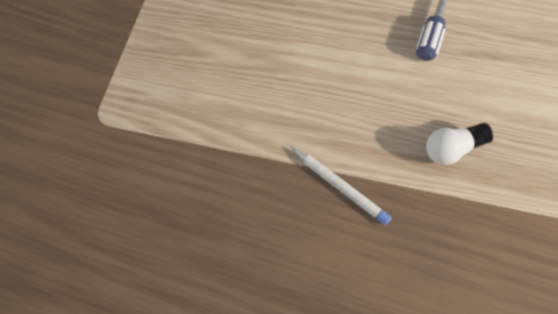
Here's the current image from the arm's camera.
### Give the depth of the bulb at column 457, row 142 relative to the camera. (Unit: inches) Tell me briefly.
About 12.5 inches from the camera.

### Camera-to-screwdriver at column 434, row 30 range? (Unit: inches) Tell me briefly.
About 14.5 inches.

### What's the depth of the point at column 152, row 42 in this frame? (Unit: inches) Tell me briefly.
It's about 15.6 inches away.

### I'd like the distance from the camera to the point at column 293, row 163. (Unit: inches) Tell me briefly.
Its depth is about 13.7 inches.

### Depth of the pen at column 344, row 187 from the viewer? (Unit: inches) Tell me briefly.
13.0 inches or so.

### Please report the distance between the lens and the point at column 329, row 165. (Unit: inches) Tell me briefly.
I'd estimate 13.6 inches.

